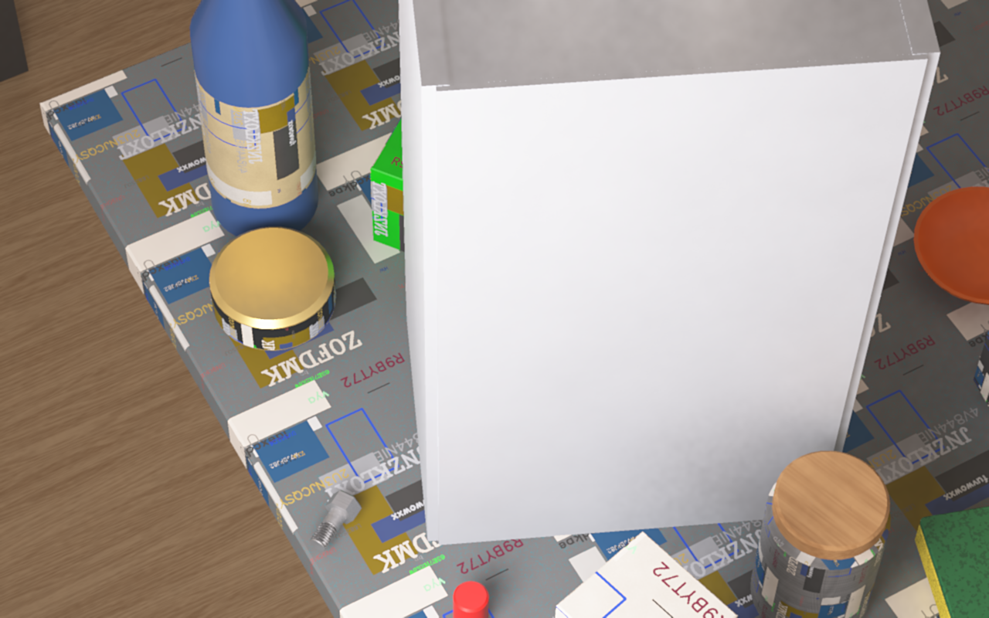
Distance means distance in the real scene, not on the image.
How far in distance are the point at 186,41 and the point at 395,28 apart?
1009 mm

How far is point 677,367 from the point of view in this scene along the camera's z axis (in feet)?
4.956

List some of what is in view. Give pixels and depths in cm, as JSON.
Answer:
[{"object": "cylinder", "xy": [470, 601], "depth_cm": 160.3}, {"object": "can", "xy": [273, 288], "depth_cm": 173.0}]

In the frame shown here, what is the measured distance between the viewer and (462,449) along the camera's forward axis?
156.4 cm

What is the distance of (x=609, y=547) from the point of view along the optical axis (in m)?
1.661

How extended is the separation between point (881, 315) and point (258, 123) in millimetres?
450

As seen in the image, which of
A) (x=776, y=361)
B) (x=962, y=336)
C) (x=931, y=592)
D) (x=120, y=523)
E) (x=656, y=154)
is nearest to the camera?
(x=656, y=154)

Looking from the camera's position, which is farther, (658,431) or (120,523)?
(120,523)

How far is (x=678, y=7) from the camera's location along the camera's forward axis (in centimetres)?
131.1

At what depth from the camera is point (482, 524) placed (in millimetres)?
1644

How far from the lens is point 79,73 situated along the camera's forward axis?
2845 mm

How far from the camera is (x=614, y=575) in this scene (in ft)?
4.663

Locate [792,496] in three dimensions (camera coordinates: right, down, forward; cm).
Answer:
(18.0, 11.3, 154.3)

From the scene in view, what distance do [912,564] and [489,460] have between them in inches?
11.62

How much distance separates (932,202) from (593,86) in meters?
0.571

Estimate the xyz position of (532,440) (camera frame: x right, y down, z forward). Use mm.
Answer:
(23, 81, 1564)

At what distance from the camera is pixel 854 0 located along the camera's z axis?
1.315 metres

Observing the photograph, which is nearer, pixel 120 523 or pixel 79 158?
pixel 79 158
